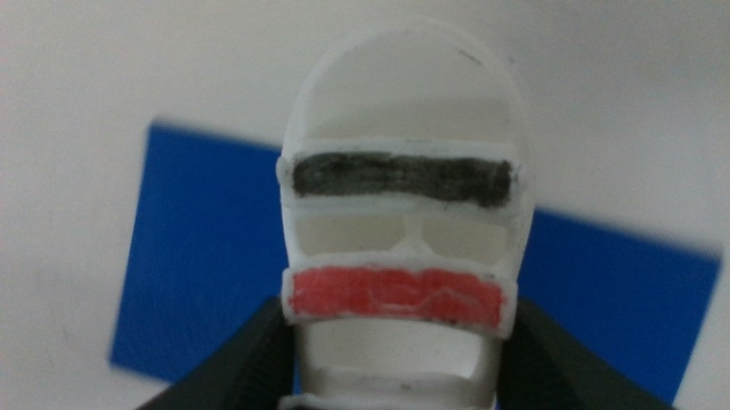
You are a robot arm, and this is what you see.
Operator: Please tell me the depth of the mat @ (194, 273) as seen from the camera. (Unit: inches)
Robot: 7.6 in, roughly.
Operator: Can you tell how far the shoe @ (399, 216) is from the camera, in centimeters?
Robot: The camera is 9.5 cm from the shoe @ (399, 216).
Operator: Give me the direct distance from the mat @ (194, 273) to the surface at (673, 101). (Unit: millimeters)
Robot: My estimate is 176 mm.
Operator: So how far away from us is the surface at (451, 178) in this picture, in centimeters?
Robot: 9.4 cm or so.
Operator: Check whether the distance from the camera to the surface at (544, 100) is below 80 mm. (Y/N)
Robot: N
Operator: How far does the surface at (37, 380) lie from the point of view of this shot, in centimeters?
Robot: The depth is 19.9 cm.
